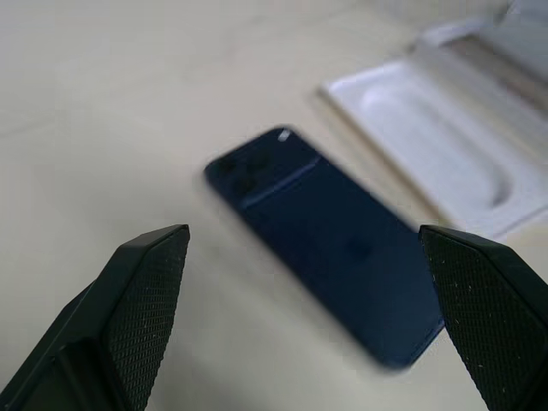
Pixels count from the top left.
[request] What's the depth to the point at x=103, y=298? In meters, please. Roughly is fine. Answer in a sentence.
[reply] From the look of it, the point at x=103, y=298 is 0.06 meters from the camera.
[request] What's the depth to the point at x=287, y=192? In meters, please. Roughly is fine. Answer in a sentence.
[reply] From the look of it, the point at x=287, y=192 is 0.18 meters from the camera.
[request] What's the depth to the point at x=361, y=139? In meters, please. Roughly is fine. Answer in a sentence.
[reply] From the look of it, the point at x=361, y=139 is 0.23 meters from the camera.
[request] What's the depth to the point at x=260, y=276? In meters, please. Roughly is fine. Answer in a sentence.
[reply] From the look of it, the point at x=260, y=276 is 0.16 meters from the camera.
[request] What's the depth to the point at x=476, y=308? In meters, please. Roughly is fine. Answer in a sentence.
[reply] From the look of it, the point at x=476, y=308 is 0.07 meters from the camera.
[request] What's the depth to the point at x=226, y=226? In meters, please. Roughly is fine. Answer in a sentence.
[reply] From the look of it, the point at x=226, y=226 is 0.18 meters from the camera.
